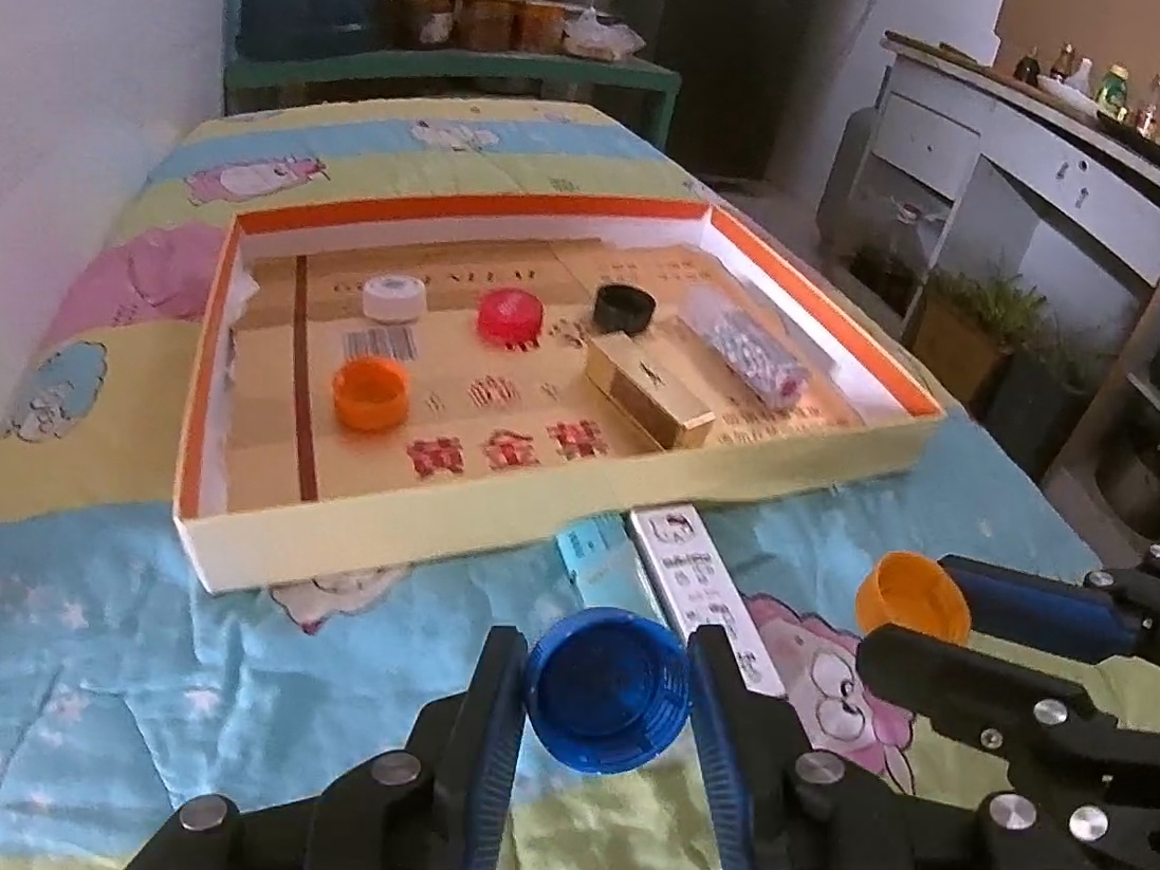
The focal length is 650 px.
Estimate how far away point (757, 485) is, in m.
0.239
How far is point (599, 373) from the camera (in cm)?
27.2
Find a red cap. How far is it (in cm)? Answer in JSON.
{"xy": [511, 317], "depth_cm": 27.8}
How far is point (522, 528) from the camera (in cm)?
20.3
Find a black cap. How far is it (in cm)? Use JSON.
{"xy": [623, 309], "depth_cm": 32.0}
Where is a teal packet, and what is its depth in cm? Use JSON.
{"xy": [588, 557], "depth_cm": 20.1}
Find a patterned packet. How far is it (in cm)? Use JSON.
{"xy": [749, 357], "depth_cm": 29.6}
